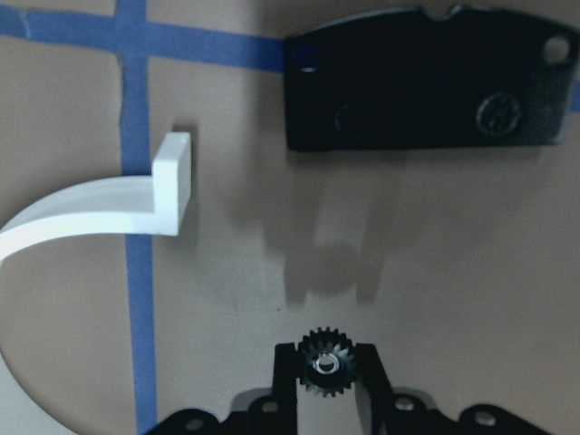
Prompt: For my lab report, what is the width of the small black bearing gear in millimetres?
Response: 17

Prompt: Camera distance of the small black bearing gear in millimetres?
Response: 144

